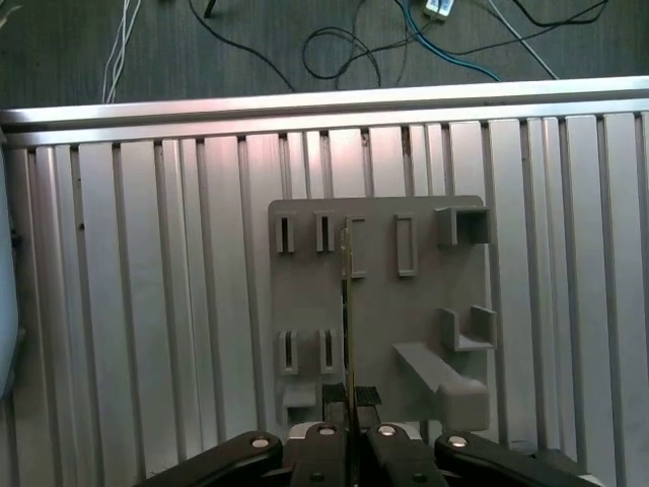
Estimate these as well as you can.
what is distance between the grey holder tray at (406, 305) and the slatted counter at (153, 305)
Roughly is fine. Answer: 9 inches
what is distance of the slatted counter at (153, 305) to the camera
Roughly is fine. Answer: 15 inches
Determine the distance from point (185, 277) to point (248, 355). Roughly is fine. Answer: 4 inches
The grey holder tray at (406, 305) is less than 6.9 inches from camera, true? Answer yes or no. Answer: no
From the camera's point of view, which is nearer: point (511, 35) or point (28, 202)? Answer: point (28, 202)
